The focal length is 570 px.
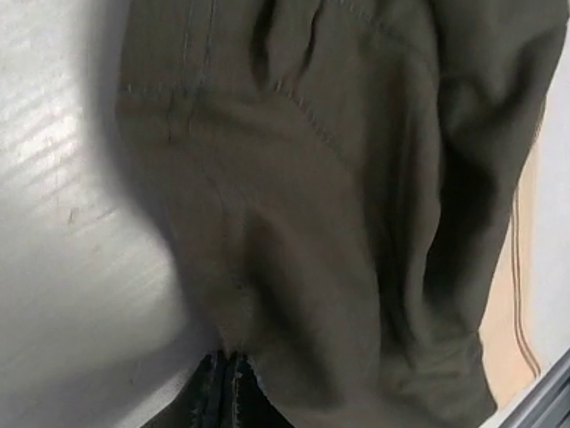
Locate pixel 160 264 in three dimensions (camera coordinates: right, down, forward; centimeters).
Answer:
(-3.1, 1.2, 14.1)

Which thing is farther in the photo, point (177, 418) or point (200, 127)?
point (200, 127)

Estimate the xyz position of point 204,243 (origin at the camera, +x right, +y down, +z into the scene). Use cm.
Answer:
(-2.0, 0.7, 14.1)

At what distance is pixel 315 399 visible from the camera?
0.547ft

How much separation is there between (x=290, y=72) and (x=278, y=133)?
0.01m

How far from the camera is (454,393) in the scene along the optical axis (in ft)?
0.69

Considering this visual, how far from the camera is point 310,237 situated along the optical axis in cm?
15.5

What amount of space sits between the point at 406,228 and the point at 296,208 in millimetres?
41

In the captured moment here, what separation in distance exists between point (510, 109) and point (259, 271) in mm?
92

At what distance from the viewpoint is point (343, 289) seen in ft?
0.54

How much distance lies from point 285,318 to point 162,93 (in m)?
0.07

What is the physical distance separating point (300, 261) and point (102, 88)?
0.213 feet

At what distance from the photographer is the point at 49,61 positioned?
0.372ft

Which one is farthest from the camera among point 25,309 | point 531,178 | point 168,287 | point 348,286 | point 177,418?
point 531,178

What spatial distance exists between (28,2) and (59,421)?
9.4cm

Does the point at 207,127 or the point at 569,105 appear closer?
the point at 207,127

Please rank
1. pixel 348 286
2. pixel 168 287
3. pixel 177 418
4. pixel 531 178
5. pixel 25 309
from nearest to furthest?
1. pixel 177 418
2. pixel 25 309
3. pixel 168 287
4. pixel 348 286
5. pixel 531 178

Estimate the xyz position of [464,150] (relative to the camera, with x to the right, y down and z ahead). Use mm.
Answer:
(55, -19, 180)

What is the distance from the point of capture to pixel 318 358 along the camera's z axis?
6.27 inches

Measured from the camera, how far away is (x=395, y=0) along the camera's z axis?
0.16m

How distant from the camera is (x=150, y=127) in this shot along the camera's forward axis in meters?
0.13

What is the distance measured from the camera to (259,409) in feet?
0.33

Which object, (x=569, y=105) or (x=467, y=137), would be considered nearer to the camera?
(x=467, y=137)
